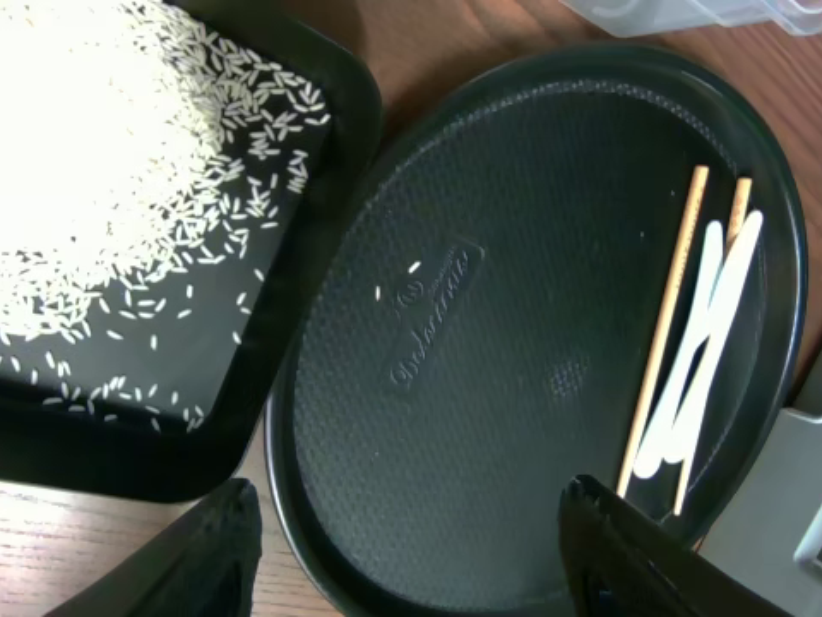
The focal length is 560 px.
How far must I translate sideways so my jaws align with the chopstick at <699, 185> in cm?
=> 17.1 centimetres right
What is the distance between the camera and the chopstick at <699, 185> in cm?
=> 32.8 centimetres
